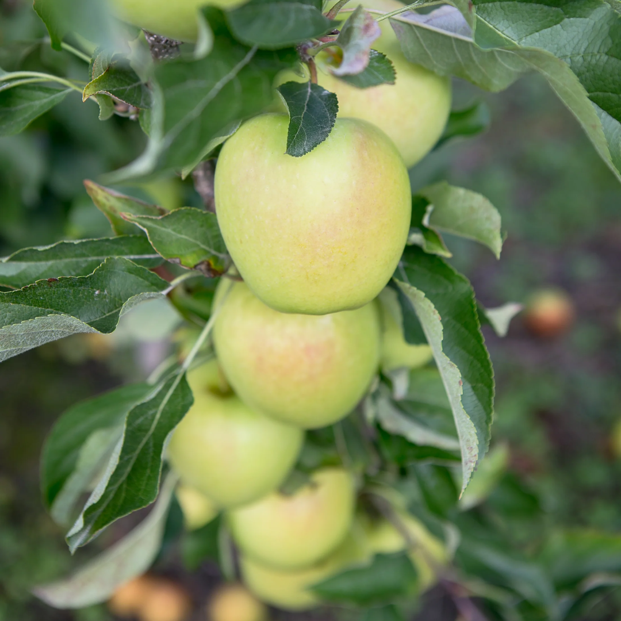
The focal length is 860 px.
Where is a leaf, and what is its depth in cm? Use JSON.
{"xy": [452, 345], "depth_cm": 34.6}
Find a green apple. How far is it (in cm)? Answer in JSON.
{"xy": [313, 215], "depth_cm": 31.1}
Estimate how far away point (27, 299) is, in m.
0.33
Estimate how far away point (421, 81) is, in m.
0.37
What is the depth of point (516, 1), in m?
0.32
